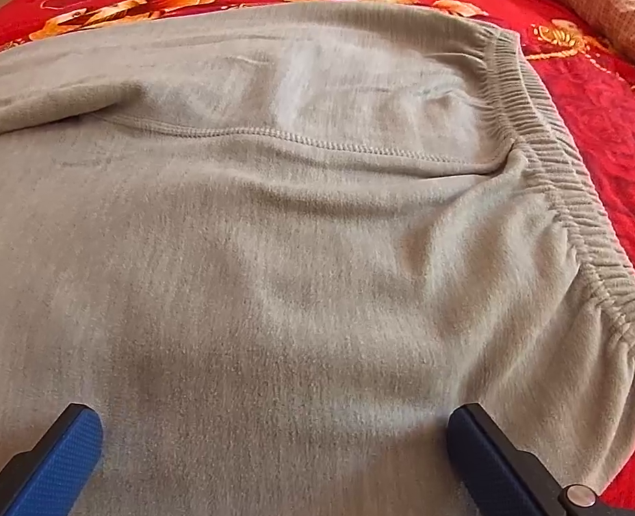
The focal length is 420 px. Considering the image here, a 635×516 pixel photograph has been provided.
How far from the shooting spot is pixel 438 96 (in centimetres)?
21.0

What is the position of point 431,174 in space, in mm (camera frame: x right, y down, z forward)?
(47, -34, 167)

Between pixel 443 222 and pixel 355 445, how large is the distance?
77 mm

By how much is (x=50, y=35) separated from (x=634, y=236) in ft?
1.59

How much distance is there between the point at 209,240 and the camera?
132mm

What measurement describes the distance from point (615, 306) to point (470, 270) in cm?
5.4

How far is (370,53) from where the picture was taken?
24.3 cm

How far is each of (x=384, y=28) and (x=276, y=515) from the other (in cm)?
29.4

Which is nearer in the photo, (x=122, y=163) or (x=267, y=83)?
(x=122, y=163)

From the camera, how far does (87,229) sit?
139 millimetres

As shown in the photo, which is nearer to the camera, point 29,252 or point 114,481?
point 114,481

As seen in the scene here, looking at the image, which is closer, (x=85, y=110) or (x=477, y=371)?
(x=477, y=371)

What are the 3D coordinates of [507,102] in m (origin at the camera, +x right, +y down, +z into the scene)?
(0.103, -0.084, 0.199)

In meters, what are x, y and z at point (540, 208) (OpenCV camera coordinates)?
(0.086, -0.020, 0.145)

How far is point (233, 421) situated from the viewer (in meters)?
0.10

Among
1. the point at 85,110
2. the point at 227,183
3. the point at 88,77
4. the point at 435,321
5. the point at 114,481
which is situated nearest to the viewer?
the point at 114,481

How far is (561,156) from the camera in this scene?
6.40 inches

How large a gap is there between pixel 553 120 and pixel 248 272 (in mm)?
180

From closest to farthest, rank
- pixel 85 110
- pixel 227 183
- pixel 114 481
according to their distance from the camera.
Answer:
pixel 114 481 < pixel 227 183 < pixel 85 110

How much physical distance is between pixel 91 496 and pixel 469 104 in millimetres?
238

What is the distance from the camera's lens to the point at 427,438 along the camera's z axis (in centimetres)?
10.4

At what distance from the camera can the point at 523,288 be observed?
126mm

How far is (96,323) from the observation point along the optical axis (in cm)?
11.7
